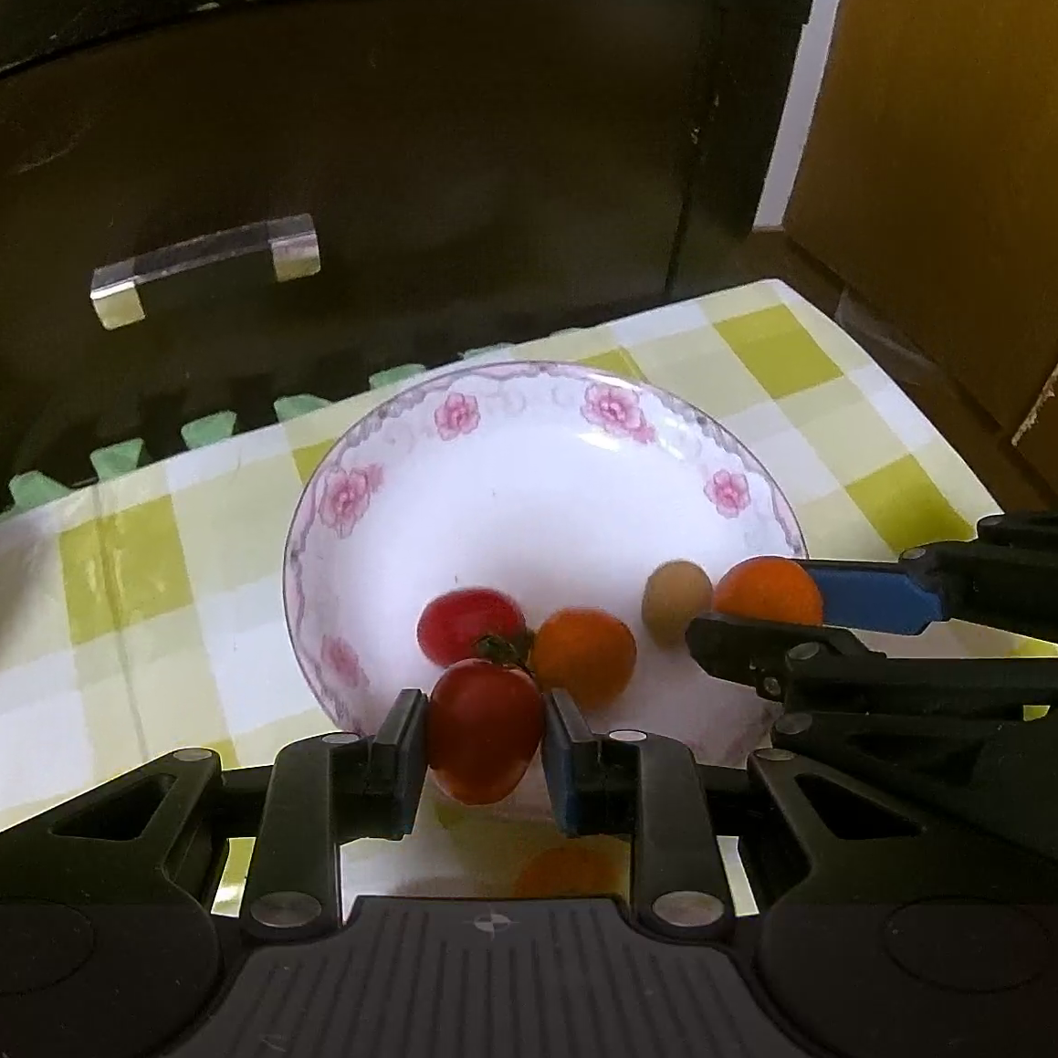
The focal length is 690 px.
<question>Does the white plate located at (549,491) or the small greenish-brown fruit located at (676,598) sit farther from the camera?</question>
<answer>The white plate, I'd say.</answer>
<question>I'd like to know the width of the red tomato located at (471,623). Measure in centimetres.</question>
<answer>Around 2 centimetres across.</answer>
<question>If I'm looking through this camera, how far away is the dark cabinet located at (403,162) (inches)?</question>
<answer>The dark cabinet located at (403,162) sits about 9 inches away.</answer>
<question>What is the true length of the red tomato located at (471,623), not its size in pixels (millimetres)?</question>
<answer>I make the red tomato located at (471,623) about 34 millimetres.</answer>
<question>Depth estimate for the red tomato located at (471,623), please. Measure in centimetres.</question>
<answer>Its depth is about 21 centimetres.</answer>
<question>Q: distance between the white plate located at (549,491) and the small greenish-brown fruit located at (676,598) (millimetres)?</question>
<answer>roughly 75 millimetres</answer>
